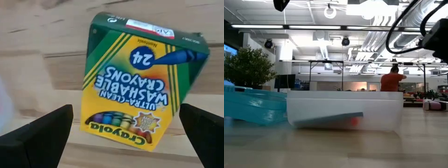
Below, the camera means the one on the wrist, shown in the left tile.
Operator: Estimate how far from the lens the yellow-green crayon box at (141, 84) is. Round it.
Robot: 10 centimeters.
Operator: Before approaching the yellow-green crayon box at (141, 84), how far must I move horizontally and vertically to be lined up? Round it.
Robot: Right: 1 centimeter; up: 2 centimeters.
